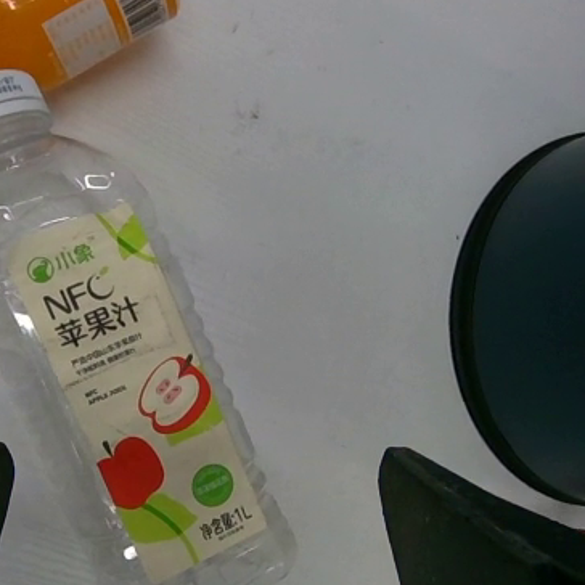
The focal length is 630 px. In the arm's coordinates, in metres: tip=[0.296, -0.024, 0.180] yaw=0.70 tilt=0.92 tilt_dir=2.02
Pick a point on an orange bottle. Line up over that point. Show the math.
Orange bottle: pixel (16, 31)
Where the gripper would land: (132, 432)
Offset right in the image ≈ -0.041 m
Offset up in the image ≈ 0.153 m
Image right, in the arm's axes = (cos(yaw), sin(yaw)) = (cos(0.70), sin(0.70)) = (0.765, 0.644)
Image up, in the arm's axes = (-sin(yaw), cos(yaw)) = (-0.644, 0.765)
Move = offset right × image right + offset up × image up = -0.041 × (0.765, 0.644) + 0.153 × (-0.644, 0.765) = (-0.130, 0.091) m
Goal = tip + move = (0.296, -0.024) + (-0.130, 0.091) = (0.166, 0.067) m
Distance to move = √((-0.130)² + 0.091²) = 0.159 m
Lined up before the move (within 0.02 m)? 0.159 ≥ 0.02, so no
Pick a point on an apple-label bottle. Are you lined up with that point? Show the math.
Apple-label bottle: pixel (121, 409)
Where the gripper would land: (132, 432)
Offset right in the image ≈ -0.004 m
Offset up in the image ≈ 0.009 m
Image right, in the arm's axes = (cos(yaw), sin(yaw)) = (cos(0.70), sin(0.70)) = (0.765, 0.644)
Image up, in the arm's axes = (-sin(yaw), cos(yaw)) = (-0.644, 0.765)
Move = offset right × image right + offset up × image up = -0.004 × (0.765, 0.644) + 0.009 × (-0.644, 0.765) = (-0.009, 0.004) m
Goal = tip + move = (0.296, -0.024) + (-0.009, 0.004) = (0.287, -0.020) m
Distance to move = √((-0.009)² + 0.004²) = 0.010 m
Lined up (within 0.02 m)? 0.010 < 0.02, so yes
